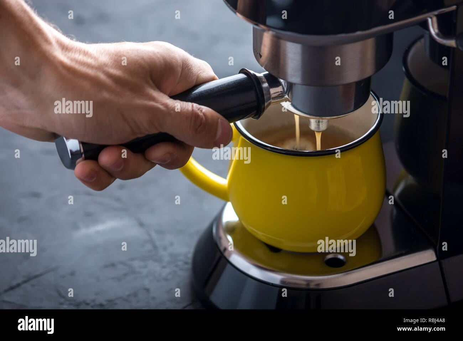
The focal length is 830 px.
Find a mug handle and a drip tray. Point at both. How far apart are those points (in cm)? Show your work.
Mug handle: at (208, 176), depth ≈ 53.2 cm
Drip tray: at (325, 267), depth ≈ 51.5 cm
Difference across the image ≈ 9.3 cm
Depth difference = 53.2 − 51.5 = 1.7 cm
Distance = √(difference across the image² + depth difference²) = √(9.3² + 1.7²) = 9.5 cm
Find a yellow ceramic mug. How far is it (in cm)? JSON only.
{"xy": [302, 182], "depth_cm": 48.0}
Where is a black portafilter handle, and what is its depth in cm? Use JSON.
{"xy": [206, 94], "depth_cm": 45.7}
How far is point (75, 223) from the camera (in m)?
0.617
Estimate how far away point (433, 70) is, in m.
0.473
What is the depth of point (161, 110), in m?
0.457
